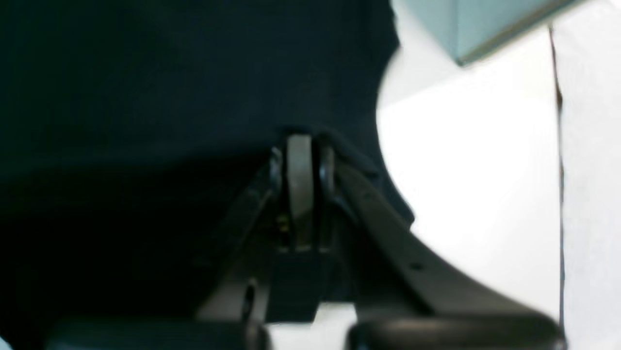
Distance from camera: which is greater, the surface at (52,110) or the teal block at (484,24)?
The teal block at (484,24).

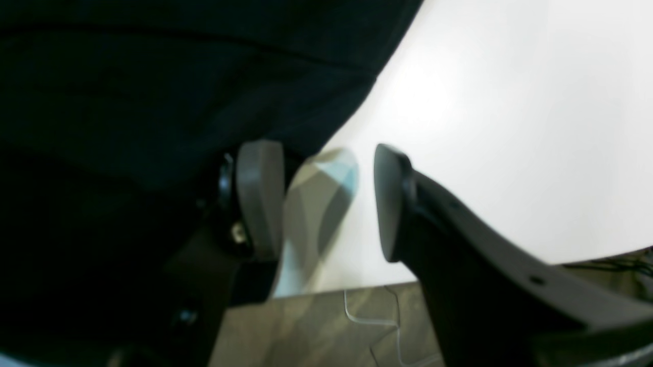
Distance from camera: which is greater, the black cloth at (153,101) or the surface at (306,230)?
The surface at (306,230).

